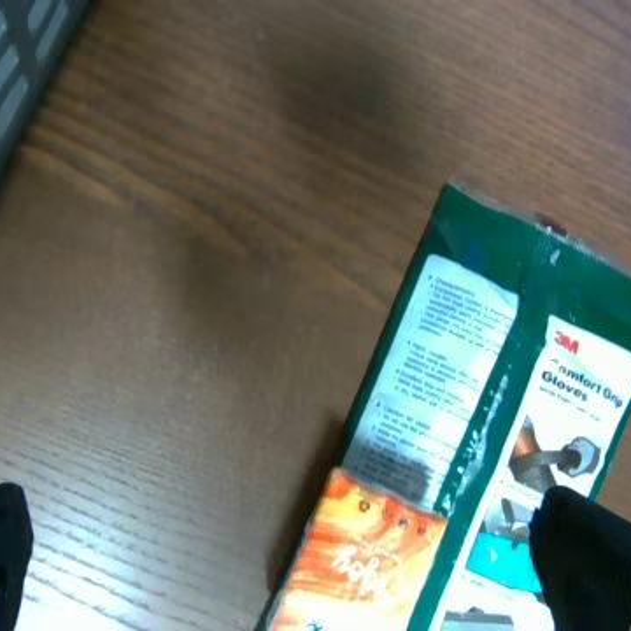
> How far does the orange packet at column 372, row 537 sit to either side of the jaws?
right 4.0 cm
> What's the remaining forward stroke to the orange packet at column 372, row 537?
around 10.0 cm
